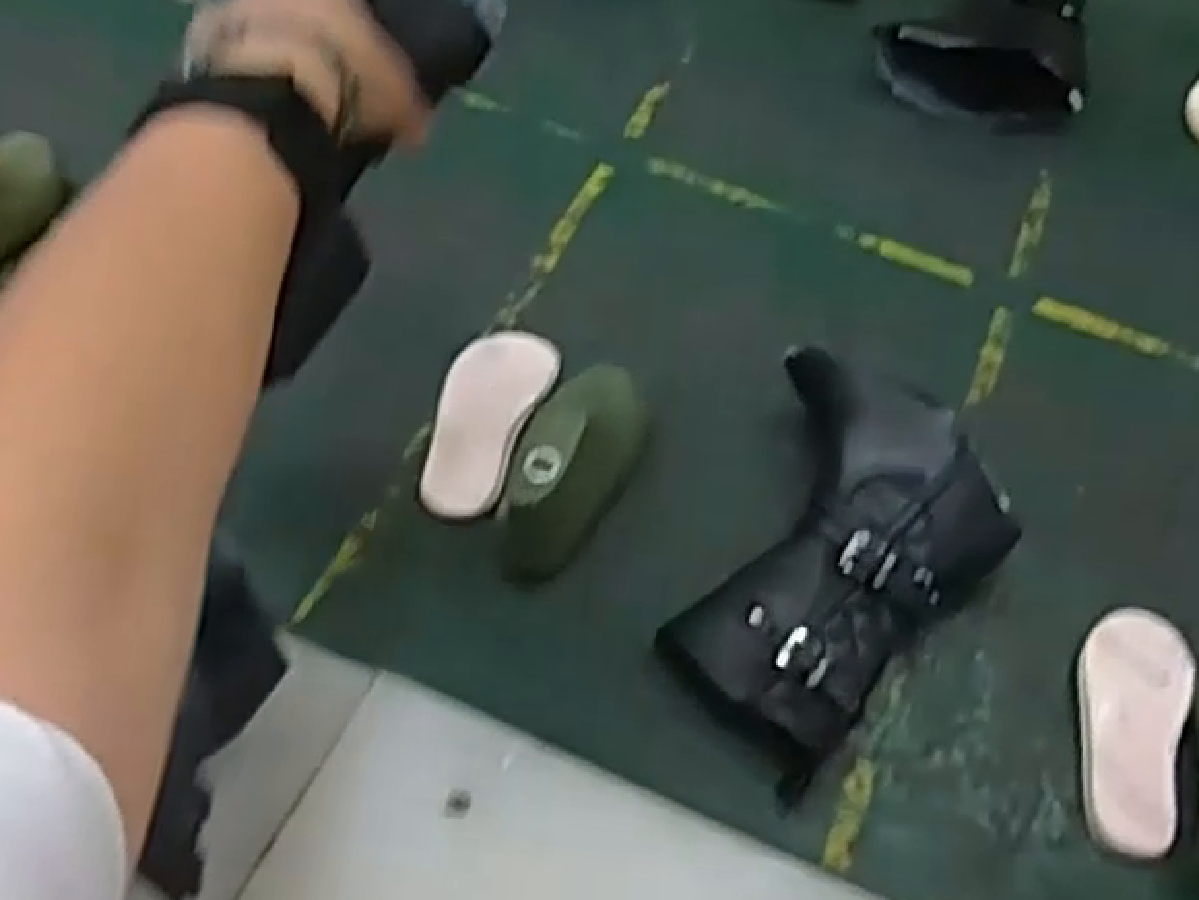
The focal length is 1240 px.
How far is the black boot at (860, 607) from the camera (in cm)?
62.0
